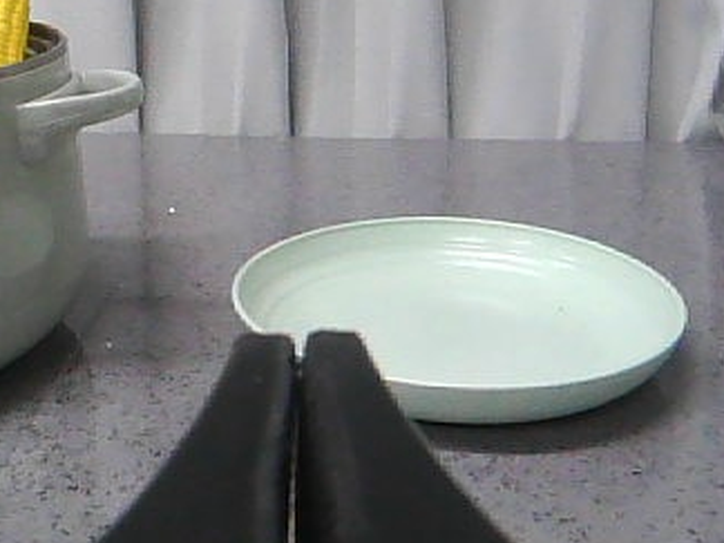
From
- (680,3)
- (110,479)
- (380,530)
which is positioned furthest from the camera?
(680,3)

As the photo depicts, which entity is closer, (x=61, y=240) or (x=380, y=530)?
(x=380, y=530)

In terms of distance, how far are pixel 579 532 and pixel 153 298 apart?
25.7 cm

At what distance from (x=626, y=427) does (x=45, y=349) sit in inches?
9.72

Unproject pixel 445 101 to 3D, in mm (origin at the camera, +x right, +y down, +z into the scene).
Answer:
(68, -134, 873)

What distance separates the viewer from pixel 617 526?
0.38 m

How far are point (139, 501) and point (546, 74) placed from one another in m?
0.82

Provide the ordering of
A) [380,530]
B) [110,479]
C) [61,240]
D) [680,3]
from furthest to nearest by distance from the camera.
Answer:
[680,3]
[61,240]
[110,479]
[380,530]

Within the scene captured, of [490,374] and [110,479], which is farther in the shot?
[490,374]

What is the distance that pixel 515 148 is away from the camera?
84.8 centimetres

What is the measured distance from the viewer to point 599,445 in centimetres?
42.8

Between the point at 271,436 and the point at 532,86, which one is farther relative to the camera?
the point at 532,86

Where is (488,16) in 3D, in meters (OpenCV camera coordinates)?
(0.100, -0.199, 0.857)

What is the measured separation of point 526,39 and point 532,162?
0.367ft

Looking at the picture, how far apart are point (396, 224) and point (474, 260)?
45 millimetres

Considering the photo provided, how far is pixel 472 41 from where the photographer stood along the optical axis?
862mm

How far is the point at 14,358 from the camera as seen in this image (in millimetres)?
448

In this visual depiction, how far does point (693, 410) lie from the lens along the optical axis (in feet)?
1.50

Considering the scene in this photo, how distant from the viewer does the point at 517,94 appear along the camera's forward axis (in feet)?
2.86

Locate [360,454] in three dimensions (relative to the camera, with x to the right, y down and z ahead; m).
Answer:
(0.000, 0.015, 0.093)

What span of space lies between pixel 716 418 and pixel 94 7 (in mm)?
582

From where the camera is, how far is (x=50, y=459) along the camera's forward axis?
0.41 m

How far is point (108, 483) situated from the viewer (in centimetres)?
39.4
